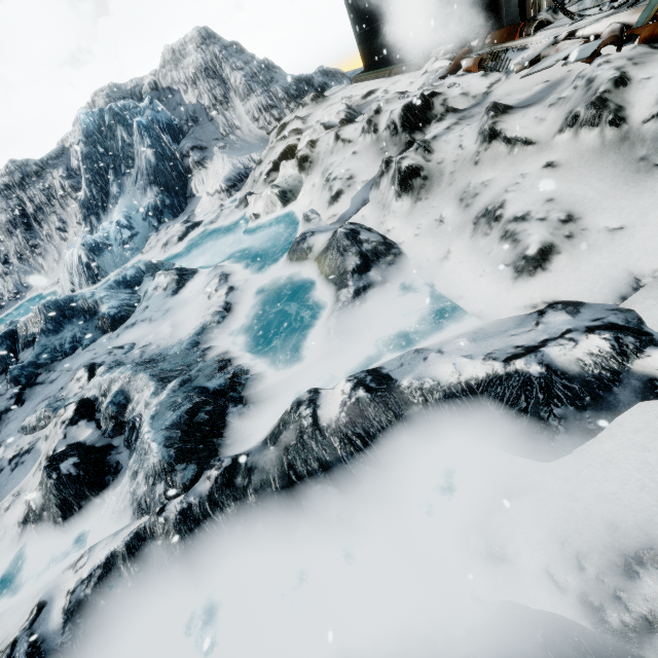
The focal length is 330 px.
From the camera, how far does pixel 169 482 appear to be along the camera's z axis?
357 cm

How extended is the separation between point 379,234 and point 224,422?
3748 millimetres

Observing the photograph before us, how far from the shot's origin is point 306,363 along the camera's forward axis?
14.9 feet

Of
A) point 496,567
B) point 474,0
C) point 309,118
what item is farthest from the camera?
point 309,118

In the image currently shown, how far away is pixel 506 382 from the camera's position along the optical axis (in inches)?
111

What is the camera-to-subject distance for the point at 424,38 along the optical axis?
10164 millimetres

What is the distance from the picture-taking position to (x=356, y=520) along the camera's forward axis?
2.88m

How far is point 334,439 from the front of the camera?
10.4 ft

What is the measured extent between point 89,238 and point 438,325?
14.3 meters

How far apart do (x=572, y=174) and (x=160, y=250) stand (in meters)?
11.9

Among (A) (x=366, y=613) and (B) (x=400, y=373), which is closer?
(A) (x=366, y=613)

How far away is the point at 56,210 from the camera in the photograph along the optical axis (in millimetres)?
18031

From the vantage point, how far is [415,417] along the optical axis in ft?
10.4

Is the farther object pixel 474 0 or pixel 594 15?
pixel 474 0

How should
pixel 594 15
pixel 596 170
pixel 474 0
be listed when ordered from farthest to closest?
pixel 474 0 → pixel 594 15 → pixel 596 170

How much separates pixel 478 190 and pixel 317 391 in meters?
3.54

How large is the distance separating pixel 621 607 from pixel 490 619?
75cm

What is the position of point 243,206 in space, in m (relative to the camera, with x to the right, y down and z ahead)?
(-2.89, -4.14, 11.09)

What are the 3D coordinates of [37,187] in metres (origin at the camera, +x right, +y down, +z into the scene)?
(-15.96, -7.74, 18.02)

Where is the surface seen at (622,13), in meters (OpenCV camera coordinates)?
(4.54, -4.88, 5.09)

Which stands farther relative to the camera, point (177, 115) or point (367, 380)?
point (177, 115)

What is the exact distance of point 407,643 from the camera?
89.3 inches

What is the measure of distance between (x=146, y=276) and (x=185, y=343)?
4638 millimetres
